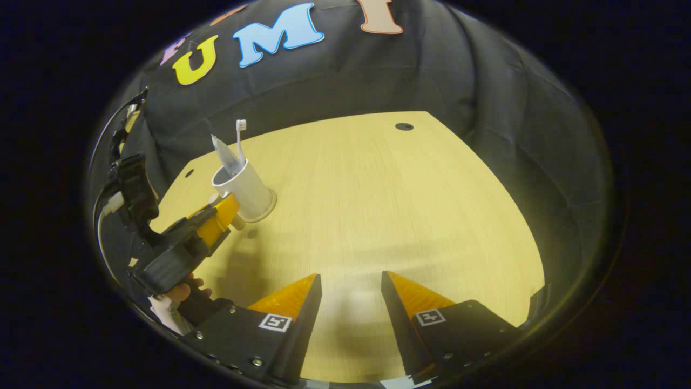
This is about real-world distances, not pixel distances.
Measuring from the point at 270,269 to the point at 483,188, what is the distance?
41.7cm

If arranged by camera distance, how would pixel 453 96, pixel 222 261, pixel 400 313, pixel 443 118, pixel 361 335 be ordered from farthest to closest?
pixel 443 118 > pixel 453 96 > pixel 222 261 > pixel 361 335 > pixel 400 313

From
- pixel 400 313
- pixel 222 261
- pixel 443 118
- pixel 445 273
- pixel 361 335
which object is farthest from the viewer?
pixel 443 118

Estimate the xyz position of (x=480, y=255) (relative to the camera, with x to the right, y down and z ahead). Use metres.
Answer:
(0.206, 0.074, 0.196)

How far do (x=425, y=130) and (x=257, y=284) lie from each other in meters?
0.574

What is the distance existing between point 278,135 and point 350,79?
33.0 centimetres

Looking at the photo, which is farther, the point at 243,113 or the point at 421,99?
the point at 243,113

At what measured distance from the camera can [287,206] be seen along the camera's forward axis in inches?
12.63

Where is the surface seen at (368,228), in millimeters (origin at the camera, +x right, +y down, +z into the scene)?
(41, 28, 262)

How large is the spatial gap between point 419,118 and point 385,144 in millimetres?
238

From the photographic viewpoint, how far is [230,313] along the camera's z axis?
0.069 m

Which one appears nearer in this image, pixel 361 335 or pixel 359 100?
pixel 361 335

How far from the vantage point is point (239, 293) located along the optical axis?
0.217m

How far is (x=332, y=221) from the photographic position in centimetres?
28.1

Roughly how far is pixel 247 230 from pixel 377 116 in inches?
21.61

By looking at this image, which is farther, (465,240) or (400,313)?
(465,240)

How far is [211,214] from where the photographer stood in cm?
17.1

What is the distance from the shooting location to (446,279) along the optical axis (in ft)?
0.620

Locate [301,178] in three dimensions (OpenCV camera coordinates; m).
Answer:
(-0.084, -0.081, 0.369)

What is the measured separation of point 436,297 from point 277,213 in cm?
29.1

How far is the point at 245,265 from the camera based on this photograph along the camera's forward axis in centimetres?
24.9

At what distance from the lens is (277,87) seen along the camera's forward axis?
465 mm

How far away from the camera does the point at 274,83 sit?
45.1cm
